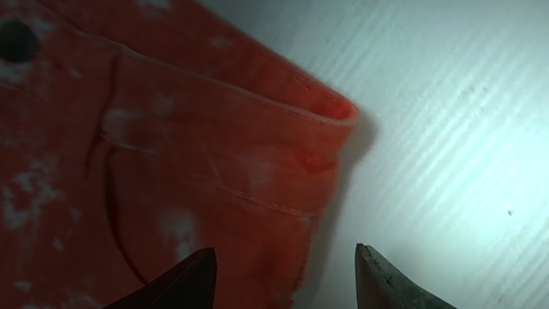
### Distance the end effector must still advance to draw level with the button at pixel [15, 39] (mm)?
105 millimetres

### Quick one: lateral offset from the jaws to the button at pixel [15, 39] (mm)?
left: 124 millimetres

